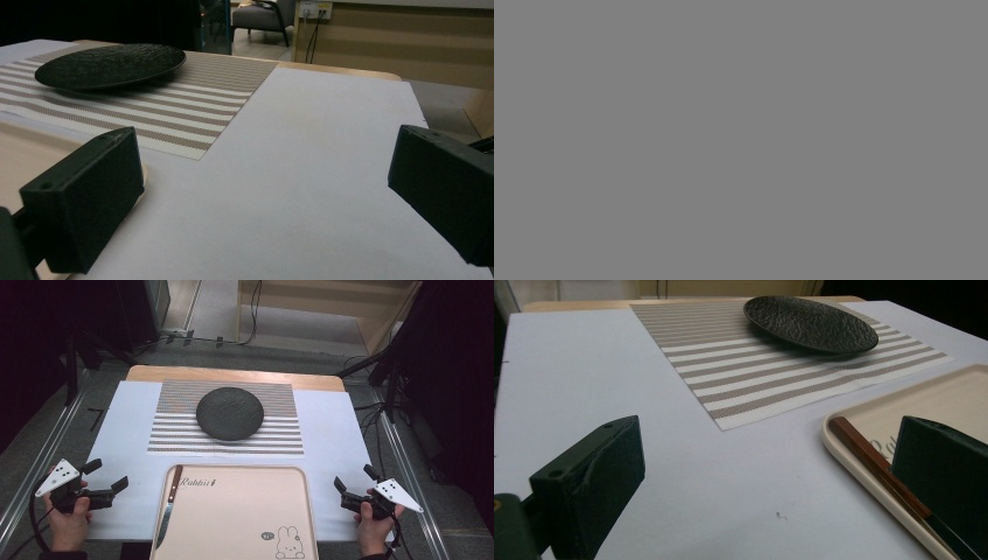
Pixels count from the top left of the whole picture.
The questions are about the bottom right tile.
Is the plate @ 811,323 in front of the surface at 545,416, as seen from the camera? Reply YES or NO. NO
Calculate the distance from the surface at 803,321 to the brown handle @ 867,454. (in cm) Just the number. 29.3
Which object lies further away from the lens, the brown handle @ 867,454 or the surface at 840,406? surface at 840,406
